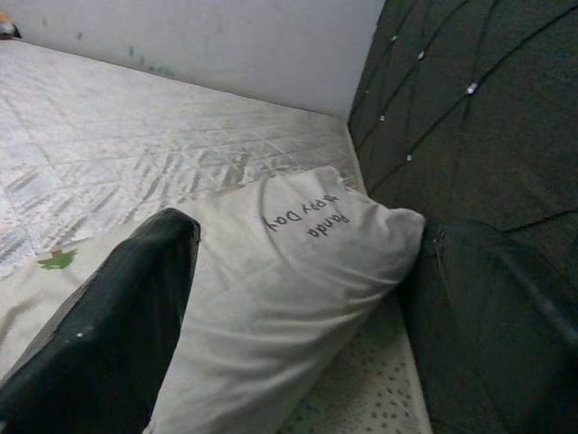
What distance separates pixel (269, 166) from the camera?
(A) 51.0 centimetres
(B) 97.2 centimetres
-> B
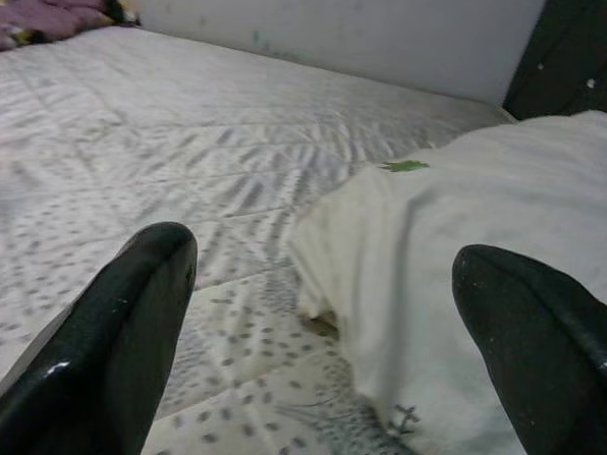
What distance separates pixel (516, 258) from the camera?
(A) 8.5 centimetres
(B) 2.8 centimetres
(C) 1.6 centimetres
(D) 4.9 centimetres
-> A
